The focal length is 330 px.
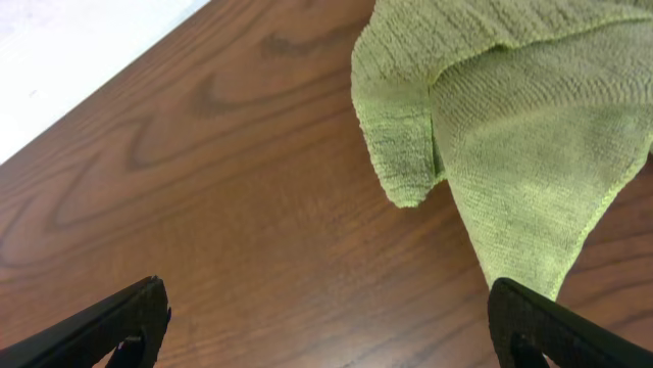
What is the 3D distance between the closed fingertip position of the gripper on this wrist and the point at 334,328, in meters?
0.131

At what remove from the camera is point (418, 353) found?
0.190 meters

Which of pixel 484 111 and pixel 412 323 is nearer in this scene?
pixel 484 111

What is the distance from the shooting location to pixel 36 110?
1.151 feet

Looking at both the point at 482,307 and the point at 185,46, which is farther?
the point at 185,46

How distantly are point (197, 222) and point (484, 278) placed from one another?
21.0 cm

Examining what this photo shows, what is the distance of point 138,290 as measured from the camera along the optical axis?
8.2cm

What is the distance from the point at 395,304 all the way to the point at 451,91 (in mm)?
124

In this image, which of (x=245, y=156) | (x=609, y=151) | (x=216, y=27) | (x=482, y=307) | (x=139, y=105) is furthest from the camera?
(x=139, y=105)

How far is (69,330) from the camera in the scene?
6.2 cm

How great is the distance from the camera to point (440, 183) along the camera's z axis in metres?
0.192

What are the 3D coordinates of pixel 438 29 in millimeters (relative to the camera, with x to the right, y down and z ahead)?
(55, -74, 159)

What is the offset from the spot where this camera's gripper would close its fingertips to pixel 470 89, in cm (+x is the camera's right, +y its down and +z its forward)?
(6.6, -7.7, 5.3)

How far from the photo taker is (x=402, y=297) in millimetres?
196

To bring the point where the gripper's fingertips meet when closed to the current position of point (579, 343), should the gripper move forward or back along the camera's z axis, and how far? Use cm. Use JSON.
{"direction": "back", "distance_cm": 3.2}

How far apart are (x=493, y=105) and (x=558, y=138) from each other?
0.034 m

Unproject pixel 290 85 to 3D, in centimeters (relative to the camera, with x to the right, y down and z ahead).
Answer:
(-2.4, -7.0, 24.0)

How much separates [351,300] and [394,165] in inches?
3.52

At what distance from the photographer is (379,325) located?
0.201 meters

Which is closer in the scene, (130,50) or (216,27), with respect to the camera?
(216,27)

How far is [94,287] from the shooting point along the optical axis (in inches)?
12.42

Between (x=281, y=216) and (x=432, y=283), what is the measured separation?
10.8 centimetres

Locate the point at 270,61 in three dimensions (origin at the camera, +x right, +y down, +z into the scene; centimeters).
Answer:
(-4.0, -9.1, 24.9)

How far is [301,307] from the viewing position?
22.3cm

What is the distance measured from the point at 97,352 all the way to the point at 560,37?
7.41 inches

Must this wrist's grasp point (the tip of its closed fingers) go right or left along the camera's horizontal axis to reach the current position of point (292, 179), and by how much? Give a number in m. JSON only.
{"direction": "left", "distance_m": 0.022}

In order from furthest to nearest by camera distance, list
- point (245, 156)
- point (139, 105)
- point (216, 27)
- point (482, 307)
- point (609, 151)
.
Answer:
1. point (139, 105)
2. point (216, 27)
3. point (245, 156)
4. point (482, 307)
5. point (609, 151)
